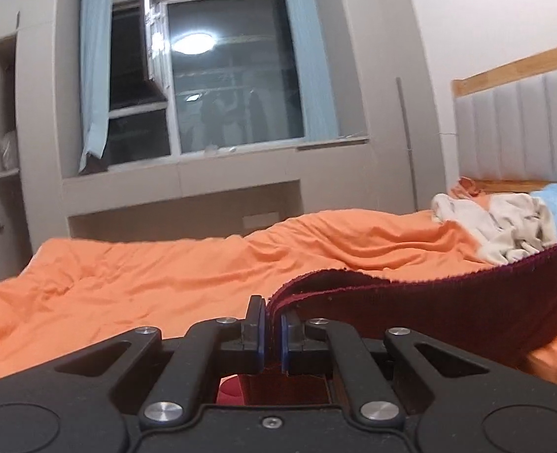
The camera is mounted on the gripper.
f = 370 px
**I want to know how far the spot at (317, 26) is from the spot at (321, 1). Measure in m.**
approx 0.198m

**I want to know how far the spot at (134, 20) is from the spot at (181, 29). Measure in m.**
approx 0.405m

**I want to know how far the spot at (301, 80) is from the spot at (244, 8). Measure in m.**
approx 0.921m

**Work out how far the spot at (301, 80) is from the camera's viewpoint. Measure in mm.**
Estimated at 2434mm.

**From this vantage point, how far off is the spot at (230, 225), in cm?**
Estimated at 213.1cm.

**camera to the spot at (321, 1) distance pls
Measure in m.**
Somewhere near 2.280m.

